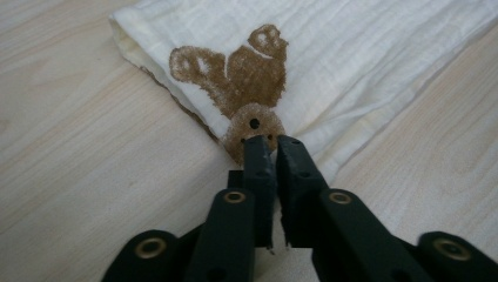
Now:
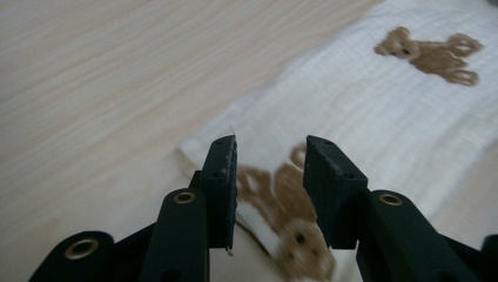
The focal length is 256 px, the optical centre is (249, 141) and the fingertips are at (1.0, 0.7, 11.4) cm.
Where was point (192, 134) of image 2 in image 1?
[130, 4]
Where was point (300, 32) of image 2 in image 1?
out of view
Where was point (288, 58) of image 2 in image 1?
out of view
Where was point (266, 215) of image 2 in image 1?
[216, 98]
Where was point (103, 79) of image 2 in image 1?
out of view
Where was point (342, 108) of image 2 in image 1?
out of view
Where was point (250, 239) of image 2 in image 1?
[196, 123]
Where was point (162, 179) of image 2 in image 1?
[99, 64]
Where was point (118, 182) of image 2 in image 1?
[46, 64]
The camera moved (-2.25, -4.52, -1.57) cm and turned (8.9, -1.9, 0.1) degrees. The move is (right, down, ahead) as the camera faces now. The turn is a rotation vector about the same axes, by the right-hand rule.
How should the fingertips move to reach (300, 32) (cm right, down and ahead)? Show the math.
Same point in image 1: out of view, so can't triangulate
Depth ≈ 22.6 cm
Right of the camera = (x - centre x) × depth / focal length = (300 - 249) × 22.6 / 256 = 4.5 cm
Down from the camera = (y - centre y) × depth / focal length = (32 - 141) × 22.6 / 256 = -9.6 cm
Offset = (right, down, depth) - fingertips = (4.5, -9.6, 22.6) - (1.0, 0.7, 11.4) = (3.5, -10.3, 11.2) cm
Would the fingertips close on that exact spot? no
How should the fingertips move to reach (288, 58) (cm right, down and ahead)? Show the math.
Same point in image 1: out of view, so can't triangulate
Depth ≈ 21.1 cm
Right of the camera = (x - centre x) × depth / focal length = (288 - 249) × 21.1 / 256 = 3.2 cm
Down from the camera = (y - centre y) × depth / focal length = (58 - 141) × 21.1 / 256 = -6.8 cm
Offset = (right, down, depth) - fingertips = (3.2, -6.8, 21.1) - (1.0, 0.7, 11.4) = (2.2, -7.5, 9.7) cm
Would the fingertips close on that exact spot? no
